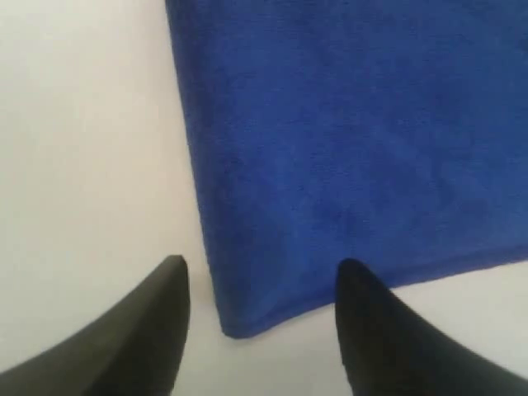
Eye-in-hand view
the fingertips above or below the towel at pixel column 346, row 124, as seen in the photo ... below
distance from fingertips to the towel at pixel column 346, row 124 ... 2.7 in
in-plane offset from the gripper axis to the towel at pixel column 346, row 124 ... right: 1.3 in; up: 1.5 in
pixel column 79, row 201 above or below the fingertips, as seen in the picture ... above
